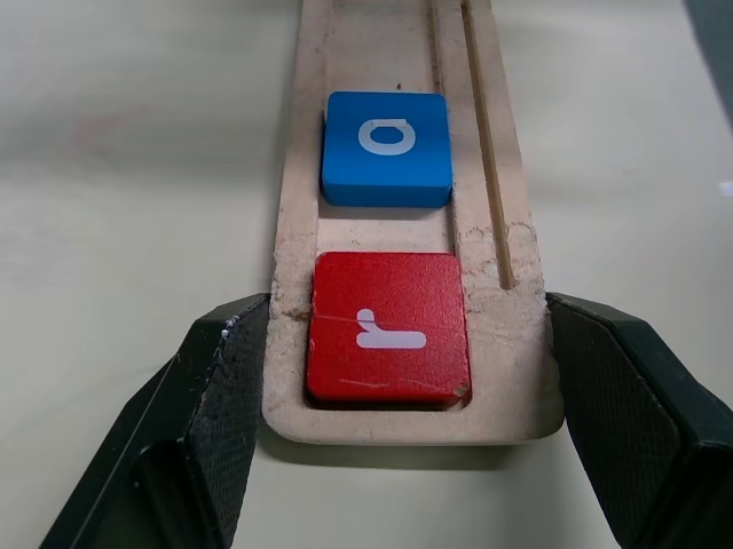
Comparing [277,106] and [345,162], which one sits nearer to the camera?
[345,162]

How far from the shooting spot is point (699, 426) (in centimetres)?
5.9

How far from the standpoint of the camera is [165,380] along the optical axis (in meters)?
0.07

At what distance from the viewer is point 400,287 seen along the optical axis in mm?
99

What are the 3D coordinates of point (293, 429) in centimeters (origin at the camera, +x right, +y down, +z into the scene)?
(-1.6, 3.1, 9.0)

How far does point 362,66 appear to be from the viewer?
5.66 inches

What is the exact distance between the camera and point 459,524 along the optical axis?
0.307 feet

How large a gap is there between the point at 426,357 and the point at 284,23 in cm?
13.7

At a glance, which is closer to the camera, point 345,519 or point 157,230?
point 345,519

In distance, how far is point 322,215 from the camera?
118 millimetres

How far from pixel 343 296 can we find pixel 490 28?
4.32 inches

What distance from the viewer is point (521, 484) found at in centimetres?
9.7

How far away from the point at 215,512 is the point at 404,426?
0.124ft

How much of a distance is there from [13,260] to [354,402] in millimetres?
100

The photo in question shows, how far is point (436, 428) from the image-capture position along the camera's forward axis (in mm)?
89

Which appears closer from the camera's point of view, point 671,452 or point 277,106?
point 671,452

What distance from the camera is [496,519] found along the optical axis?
0.309 feet

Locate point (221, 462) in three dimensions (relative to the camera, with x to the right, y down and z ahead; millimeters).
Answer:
(-23, 29, 69)

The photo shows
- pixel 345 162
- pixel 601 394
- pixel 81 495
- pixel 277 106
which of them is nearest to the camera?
pixel 81 495

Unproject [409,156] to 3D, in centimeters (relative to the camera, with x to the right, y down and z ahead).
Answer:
(1.0, -3.1, 11.6)

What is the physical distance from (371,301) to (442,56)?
89mm

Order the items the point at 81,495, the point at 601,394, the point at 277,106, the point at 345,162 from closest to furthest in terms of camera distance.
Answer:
the point at 81,495, the point at 601,394, the point at 345,162, the point at 277,106

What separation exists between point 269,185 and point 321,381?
0.215 feet
